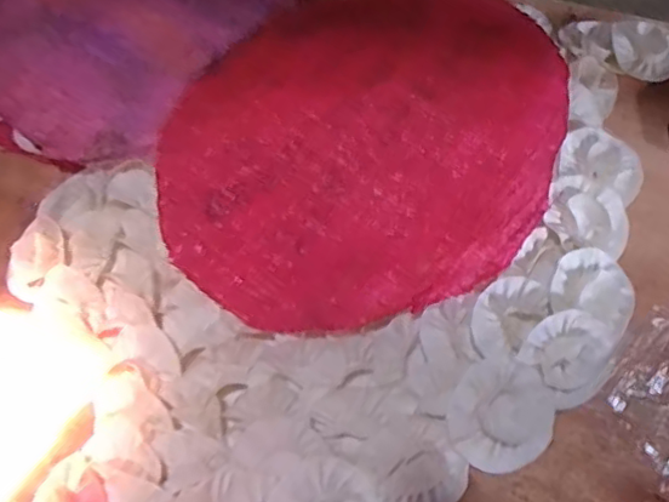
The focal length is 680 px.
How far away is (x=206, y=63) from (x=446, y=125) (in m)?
0.237

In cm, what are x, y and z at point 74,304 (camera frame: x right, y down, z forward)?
(-19.8, 3.9, 59.6)

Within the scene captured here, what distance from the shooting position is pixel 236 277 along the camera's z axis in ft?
1.731

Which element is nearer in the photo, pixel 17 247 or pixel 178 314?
pixel 178 314

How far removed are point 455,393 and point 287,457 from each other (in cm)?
12.0

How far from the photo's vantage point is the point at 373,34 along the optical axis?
0.601m

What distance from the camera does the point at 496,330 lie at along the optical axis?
48.1cm

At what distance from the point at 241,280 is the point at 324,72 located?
199mm

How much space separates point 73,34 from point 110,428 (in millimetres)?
358

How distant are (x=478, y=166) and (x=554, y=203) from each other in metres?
0.066

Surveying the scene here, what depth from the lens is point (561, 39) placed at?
22.73 inches

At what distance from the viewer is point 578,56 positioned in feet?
1.833

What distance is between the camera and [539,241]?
0.499 m

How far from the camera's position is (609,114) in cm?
54.2

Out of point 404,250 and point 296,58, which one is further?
point 296,58

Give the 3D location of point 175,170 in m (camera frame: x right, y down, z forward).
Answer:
(-0.125, -0.069, 0.594)

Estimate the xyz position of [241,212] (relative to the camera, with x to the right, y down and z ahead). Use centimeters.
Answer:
(-6.7, -3.1, 55.2)

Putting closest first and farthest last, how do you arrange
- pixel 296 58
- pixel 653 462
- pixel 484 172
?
pixel 653 462, pixel 484 172, pixel 296 58

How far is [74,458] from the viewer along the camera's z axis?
53.5cm

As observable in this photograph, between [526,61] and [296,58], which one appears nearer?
[526,61]

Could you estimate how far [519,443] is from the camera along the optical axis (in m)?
0.464

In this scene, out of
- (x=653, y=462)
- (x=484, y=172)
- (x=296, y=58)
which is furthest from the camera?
(x=296, y=58)
